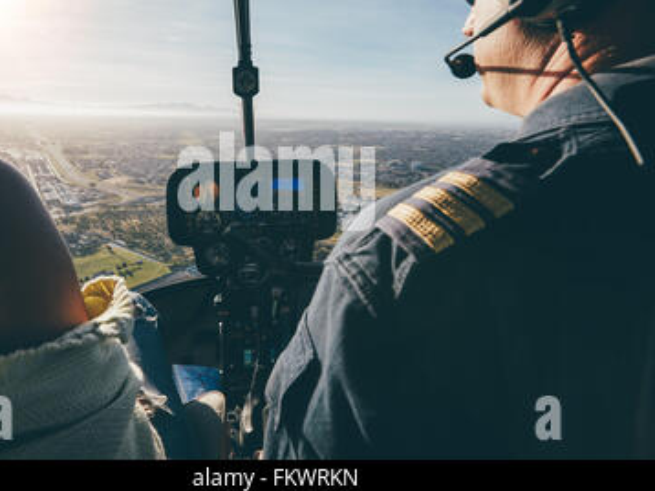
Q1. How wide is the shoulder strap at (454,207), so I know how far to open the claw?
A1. 5.2 centimeters

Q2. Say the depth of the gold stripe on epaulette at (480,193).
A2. 36.4 centimeters

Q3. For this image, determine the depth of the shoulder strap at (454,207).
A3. 36.3 centimeters

